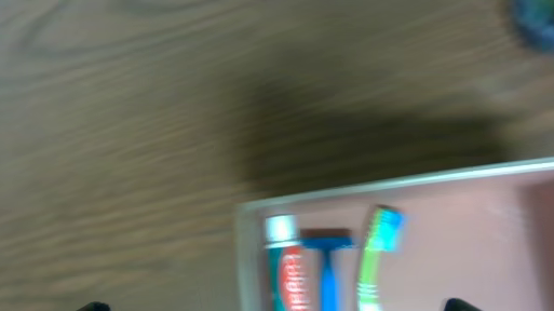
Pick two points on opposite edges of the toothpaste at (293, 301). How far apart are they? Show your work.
Physical size ≈ 2.5 cm
Edges: (274, 304), (309, 300)
Size in pixels = sqrt((309 - 274)^2 + (304 - 300)^2) = 35 px
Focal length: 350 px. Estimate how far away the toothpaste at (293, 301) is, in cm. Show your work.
Depth = focal length * physical size / size in pixels = 350 * 2.5 / 35 = 25.0 cm
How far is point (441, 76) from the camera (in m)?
0.275
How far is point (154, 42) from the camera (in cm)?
31.6
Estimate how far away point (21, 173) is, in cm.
31.8
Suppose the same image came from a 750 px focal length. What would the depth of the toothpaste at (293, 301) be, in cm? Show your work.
Depth = focal length * physical size / size in pixels = 750 * 2.5 / 35 = 53.6 cm
